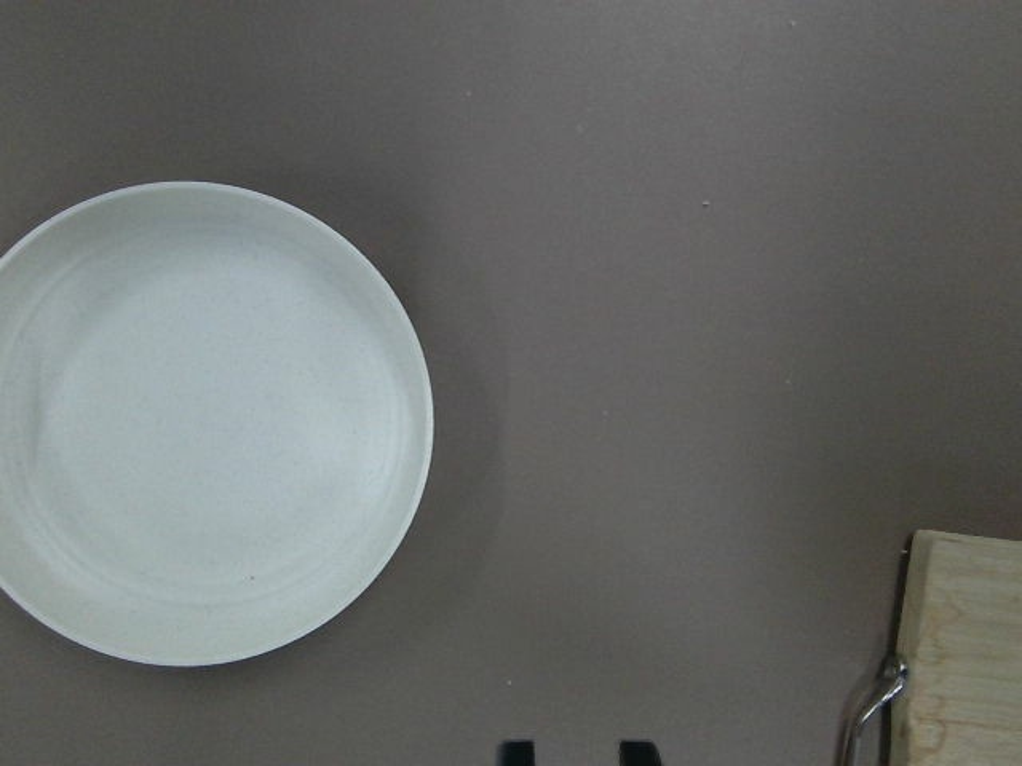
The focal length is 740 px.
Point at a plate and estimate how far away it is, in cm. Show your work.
Position in the image: (208, 423)
Edges: (217, 185), (217, 664)
Size in pixels = 664 - 185 = 479 px
Real size ≈ 19.7 cm
Distance = focal length * real size / size in pixels = 740 * 19.7 / 479 = 30.4 cm
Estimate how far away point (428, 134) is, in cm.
33.7
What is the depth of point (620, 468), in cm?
34.4
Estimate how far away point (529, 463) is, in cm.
34.1
